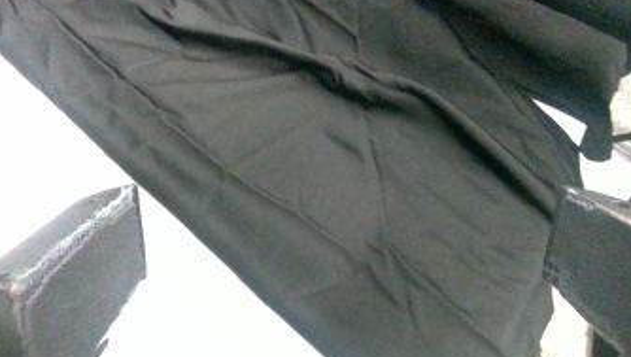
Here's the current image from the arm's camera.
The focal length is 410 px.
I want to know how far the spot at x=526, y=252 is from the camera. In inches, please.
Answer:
about 6.6 in
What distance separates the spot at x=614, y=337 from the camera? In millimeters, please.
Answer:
about 72 mm
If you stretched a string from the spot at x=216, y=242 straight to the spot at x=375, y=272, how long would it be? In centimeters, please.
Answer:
about 5.6 cm
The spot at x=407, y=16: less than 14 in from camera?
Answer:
yes
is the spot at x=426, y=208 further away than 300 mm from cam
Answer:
no
